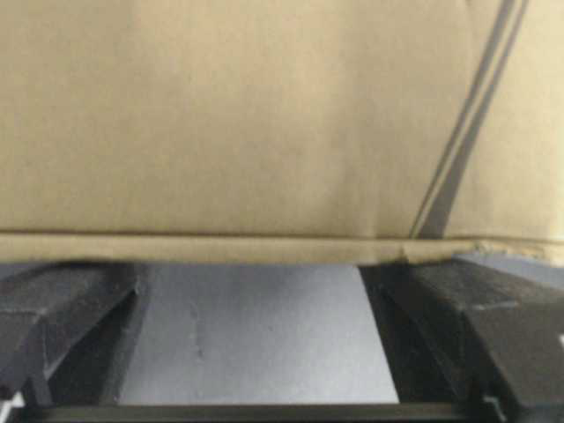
Prompt: Need depth of the box seen at column 264, row 115 from the camera.
Response: 108 mm or so.

Prompt: Depth-wise, which is further back, pixel column 320, row 362 or pixel column 287, row 204?
Response: Pixel column 320, row 362 sits farther back.

Prompt: Can you tell how far pixel column 241, row 251 is from the camera?
Response: The depth is 109 mm.

